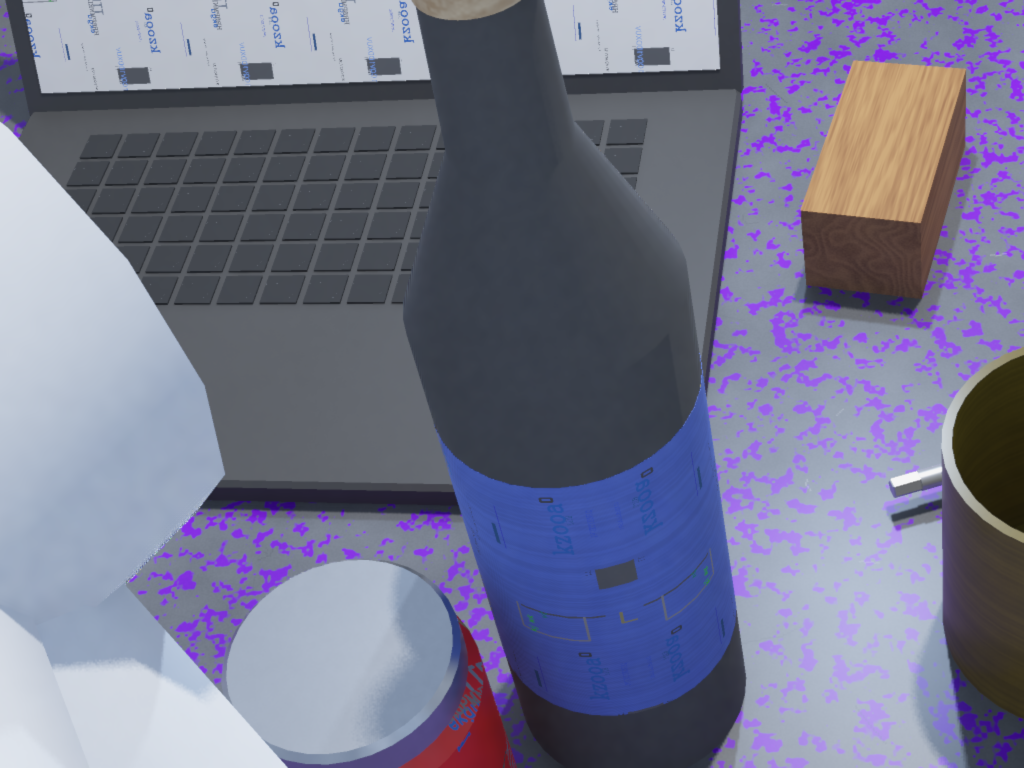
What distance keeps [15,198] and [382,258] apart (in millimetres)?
513

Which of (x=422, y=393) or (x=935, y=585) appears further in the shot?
(x=422, y=393)

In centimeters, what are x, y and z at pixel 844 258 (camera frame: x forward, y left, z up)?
(71.1, -12.9, 4.9)

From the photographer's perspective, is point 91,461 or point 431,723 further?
point 431,723

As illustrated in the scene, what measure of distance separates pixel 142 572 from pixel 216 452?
0.416m

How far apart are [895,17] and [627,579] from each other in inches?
16.30

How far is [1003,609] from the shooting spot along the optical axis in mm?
548

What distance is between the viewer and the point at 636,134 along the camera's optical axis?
0.790 meters

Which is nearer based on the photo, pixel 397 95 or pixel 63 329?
pixel 63 329

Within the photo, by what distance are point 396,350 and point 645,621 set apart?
229 mm

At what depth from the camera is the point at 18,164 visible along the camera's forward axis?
9.95 inches

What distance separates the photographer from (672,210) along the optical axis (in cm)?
75.5

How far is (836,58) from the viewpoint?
0.822m

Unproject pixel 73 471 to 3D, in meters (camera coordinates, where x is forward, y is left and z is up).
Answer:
(0.258, 0.062, -0.012)

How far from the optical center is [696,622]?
21.47 inches

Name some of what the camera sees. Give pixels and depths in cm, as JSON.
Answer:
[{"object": "block", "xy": [885, 179], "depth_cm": 70.4}]

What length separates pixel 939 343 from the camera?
0.696 metres

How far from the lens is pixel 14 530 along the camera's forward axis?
253 millimetres
